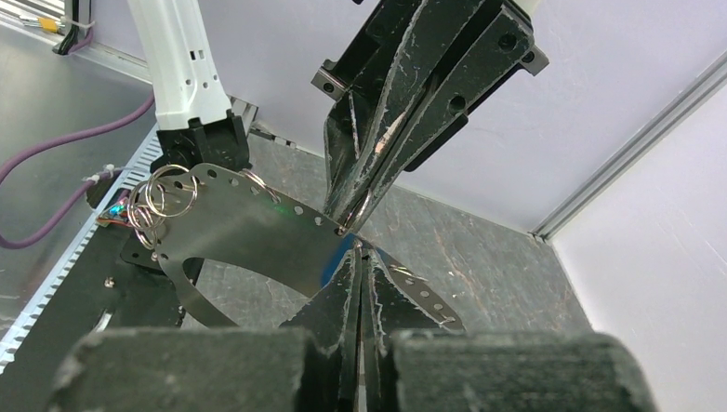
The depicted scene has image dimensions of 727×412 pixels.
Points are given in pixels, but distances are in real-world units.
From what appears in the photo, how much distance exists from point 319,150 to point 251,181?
66.7 centimetres

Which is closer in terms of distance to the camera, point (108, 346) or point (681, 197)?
point (108, 346)

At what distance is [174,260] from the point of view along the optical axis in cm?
19.2

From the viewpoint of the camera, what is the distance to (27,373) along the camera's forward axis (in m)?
0.328

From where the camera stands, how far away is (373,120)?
0.199 m

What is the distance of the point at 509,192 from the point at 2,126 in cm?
87.8

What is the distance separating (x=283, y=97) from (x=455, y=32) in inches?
24.65

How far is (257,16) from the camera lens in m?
0.657

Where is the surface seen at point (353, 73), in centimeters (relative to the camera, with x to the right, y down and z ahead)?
(-0.5, -7.2, 21.9)

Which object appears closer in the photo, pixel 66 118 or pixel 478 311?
pixel 66 118

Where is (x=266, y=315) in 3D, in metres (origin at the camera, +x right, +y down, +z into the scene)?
(-0.113, 0.128, 0.468)

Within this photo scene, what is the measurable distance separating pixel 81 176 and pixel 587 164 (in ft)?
2.959

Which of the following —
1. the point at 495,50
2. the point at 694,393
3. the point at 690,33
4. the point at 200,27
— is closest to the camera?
the point at 495,50

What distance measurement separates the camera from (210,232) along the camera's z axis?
17.1 cm

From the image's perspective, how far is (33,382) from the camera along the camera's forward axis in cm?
32.6

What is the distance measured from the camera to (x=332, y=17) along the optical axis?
659 mm

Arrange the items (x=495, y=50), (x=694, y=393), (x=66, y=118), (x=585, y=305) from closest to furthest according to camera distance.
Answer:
(x=495, y=50), (x=66, y=118), (x=694, y=393), (x=585, y=305)

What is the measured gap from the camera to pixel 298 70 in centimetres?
71.6

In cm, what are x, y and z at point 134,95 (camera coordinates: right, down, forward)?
(-35.6, -17.2, 62.5)

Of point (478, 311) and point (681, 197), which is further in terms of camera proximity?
point (681, 197)

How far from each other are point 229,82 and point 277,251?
64.7cm

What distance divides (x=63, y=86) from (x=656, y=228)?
1.012 metres

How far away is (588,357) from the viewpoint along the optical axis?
3.2 centimetres
